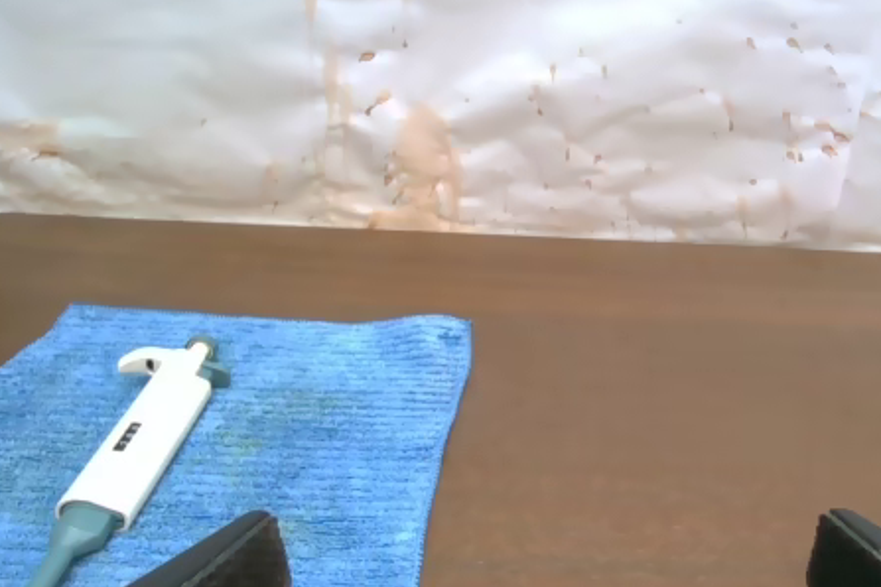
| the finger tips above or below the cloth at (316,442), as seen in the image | below |
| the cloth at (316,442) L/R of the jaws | left |
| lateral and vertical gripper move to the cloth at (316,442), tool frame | left: 132 mm, down: 145 mm |
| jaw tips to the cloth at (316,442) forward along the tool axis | 204 mm |
